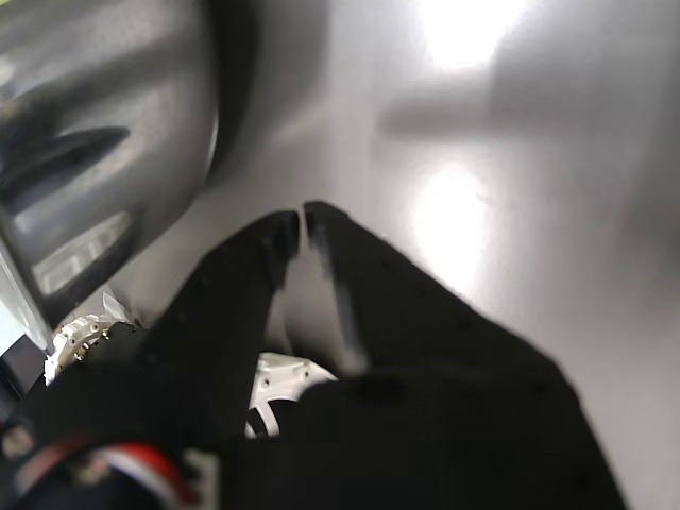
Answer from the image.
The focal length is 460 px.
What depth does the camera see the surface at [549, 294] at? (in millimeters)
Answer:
132 millimeters
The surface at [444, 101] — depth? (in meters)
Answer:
0.117 meters
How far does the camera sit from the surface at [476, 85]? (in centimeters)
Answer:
10.8 centimeters
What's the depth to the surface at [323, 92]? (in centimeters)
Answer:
13.7 centimeters
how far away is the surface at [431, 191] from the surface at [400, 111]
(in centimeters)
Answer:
2.7 centimeters
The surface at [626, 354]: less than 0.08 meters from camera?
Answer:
Nope
